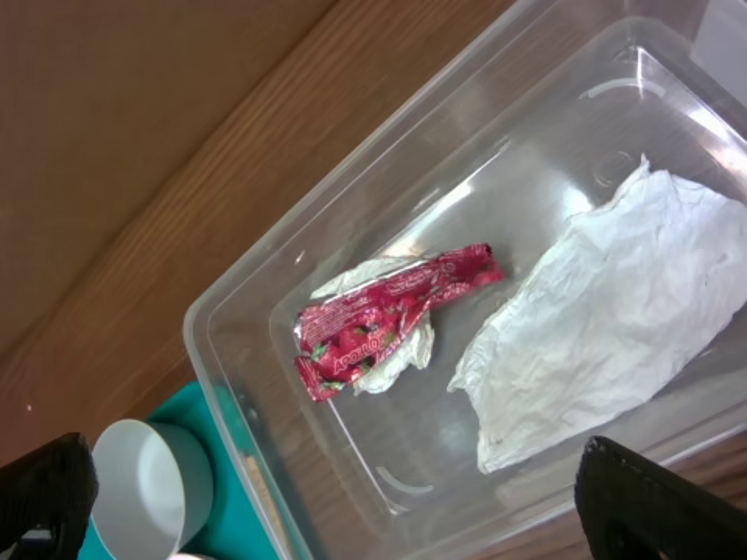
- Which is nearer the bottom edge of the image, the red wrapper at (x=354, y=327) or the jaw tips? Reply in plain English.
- The jaw tips are closer to the bottom edge than the red wrapper at (x=354, y=327).
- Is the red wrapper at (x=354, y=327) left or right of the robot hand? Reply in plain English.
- Compared with the jaws, the red wrapper at (x=354, y=327) is off to the right.
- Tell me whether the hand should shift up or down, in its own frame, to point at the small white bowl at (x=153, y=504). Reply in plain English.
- To aim directly at the small white bowl at (x=153, y=504), the end effector must shift, in its own frame, down.
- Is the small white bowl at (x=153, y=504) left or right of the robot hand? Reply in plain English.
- Compared with the jaws, the small white bowl at (x=153, y=504) is off to the left.
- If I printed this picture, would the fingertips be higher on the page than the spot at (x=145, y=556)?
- Yes.
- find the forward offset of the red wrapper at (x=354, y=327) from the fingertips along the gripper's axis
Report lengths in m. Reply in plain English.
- Ignoring sideways offset, the red wrapper at (x=354, y=327) is ahead of the fingertips along the approach axis by 0.202 metres.
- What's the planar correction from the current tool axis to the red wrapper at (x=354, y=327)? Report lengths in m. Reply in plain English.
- To line the gripper up with the red wrapper at (x=354, y=327) in its own frame, it should move 0.012 metres right and 0.087 metres down.
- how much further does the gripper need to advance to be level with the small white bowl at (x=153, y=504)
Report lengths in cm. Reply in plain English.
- Along where the gripper points, the separation between its tips and the small white bowl at (x=153, y=504) is 25.8 centimetres.
